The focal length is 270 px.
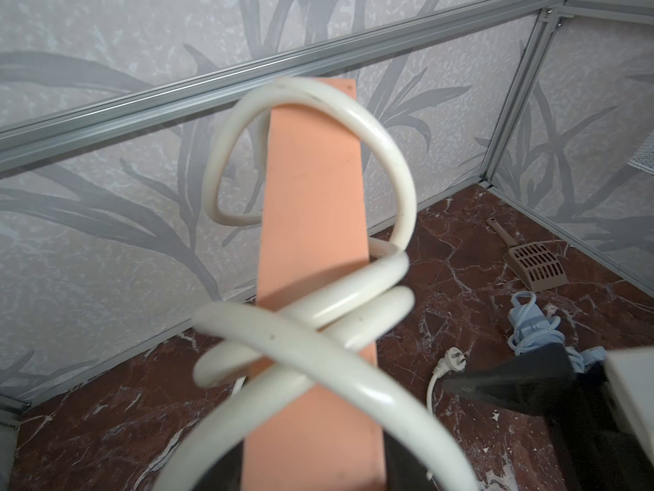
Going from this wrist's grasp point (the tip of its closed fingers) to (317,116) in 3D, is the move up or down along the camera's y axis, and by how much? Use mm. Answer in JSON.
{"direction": "up", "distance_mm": 89}

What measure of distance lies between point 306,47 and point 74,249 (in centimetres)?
43.0

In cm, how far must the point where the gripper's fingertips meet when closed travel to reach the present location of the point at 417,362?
45.0

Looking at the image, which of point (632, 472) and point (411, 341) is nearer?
point (632, 472)

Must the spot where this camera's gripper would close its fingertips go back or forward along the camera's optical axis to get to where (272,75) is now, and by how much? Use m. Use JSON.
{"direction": "forward", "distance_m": 0.266}

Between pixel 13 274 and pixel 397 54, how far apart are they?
0.663m

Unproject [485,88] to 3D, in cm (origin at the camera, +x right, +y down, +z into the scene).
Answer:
(36.2, -33.5, 64.3)

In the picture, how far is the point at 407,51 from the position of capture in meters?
0.484

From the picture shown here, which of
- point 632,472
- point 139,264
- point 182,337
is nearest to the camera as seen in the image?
point 632,472

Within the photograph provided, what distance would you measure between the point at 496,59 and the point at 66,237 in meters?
0.849

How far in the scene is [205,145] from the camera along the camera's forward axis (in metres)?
0.400

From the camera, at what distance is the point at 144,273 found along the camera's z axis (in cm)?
46.8

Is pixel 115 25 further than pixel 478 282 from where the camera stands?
No

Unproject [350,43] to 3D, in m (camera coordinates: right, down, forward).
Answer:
(0.033, -0.272, 0.396)

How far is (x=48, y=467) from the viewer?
413mm

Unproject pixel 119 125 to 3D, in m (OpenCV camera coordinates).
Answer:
(-0.235, -0.127, 0.302)

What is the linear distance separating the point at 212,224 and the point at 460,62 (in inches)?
22.43

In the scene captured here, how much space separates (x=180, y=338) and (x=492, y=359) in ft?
1.906

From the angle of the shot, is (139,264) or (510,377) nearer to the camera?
(510,377)

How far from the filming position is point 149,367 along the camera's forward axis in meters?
0.506

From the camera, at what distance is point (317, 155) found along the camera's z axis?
0.274 feet

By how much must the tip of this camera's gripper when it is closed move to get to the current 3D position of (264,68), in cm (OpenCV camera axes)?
(-7.7, -26.2, 25.4)

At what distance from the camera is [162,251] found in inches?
18.25

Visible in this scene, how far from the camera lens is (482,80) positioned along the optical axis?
0.622m

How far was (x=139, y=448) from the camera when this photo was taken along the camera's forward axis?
425 millimetres

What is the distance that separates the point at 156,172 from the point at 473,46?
0.619 m

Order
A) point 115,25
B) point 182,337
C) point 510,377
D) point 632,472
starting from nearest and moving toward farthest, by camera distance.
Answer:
point 632,472
point 510,377
point 115,25
point 182,337
